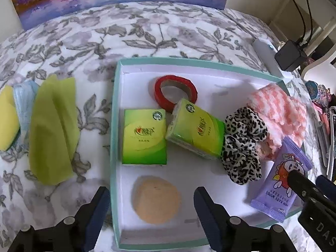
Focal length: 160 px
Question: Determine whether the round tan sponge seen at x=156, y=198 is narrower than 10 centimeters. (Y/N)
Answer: Y

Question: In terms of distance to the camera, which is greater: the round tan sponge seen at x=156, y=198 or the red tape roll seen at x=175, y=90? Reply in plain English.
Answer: Looks like the red tape roll.

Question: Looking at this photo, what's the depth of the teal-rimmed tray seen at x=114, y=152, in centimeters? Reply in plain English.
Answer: I'd say 16.5 centimeters.

